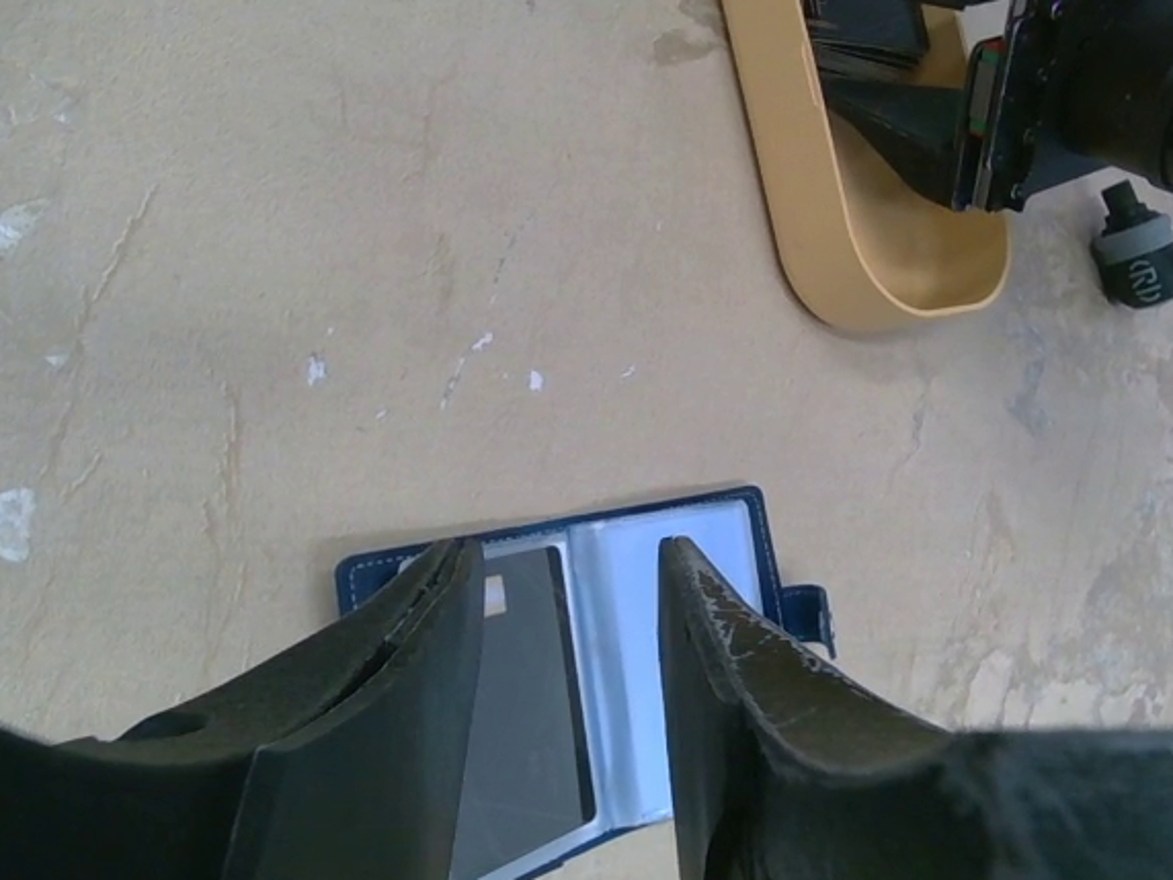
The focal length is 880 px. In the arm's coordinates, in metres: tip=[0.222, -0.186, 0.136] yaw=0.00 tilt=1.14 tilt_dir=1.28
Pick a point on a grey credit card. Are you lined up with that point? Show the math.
Grey credit card: pixel (526, 780)
Spot straight below the gripper: (353, 579)
Error right in the image ≈ 0.052 m
Error up in the image ≈ -0.058 m
Image right, in the arm's axes = (cos(yaw), sin(yaw)) = (cos(0.00), sin(0.00)) = (1.000, 0.000)
Image up, in the arm's axes = (-sin(yaw), cos(yaw)) = (0.000, 1.000)
Move = error right × image right + error up × image up = 0.052 × (1.000, 0.000) + (-0.058) × (0.000, 1.000) = (0.052, -0.058) m
New position = tip + move = (0.222, -0.186) + (0.052, -0.058) = (0.274, -0.244) m
Length of the move = √(0.052² + (-0.058)²) = 0.078 m
Lined up (within 0.02 m)? 0.078 ≥ 0.02, so no
